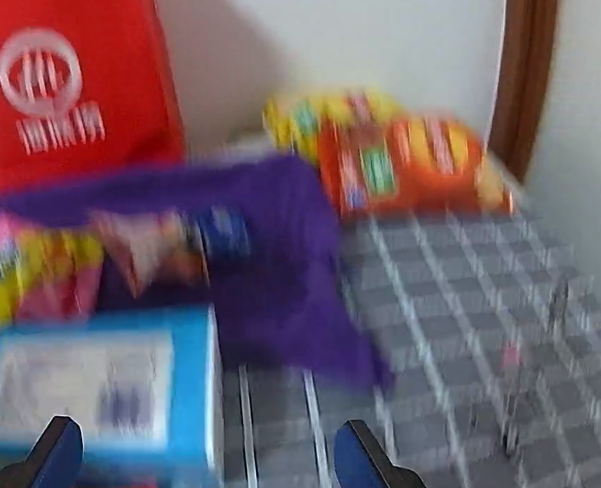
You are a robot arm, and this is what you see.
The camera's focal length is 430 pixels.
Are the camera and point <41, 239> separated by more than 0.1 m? Yes
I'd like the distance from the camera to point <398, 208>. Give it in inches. 15.4 in
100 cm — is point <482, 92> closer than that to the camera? Yes
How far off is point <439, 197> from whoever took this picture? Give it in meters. 0.396 m
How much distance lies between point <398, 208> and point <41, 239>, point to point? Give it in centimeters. 30.8 cm
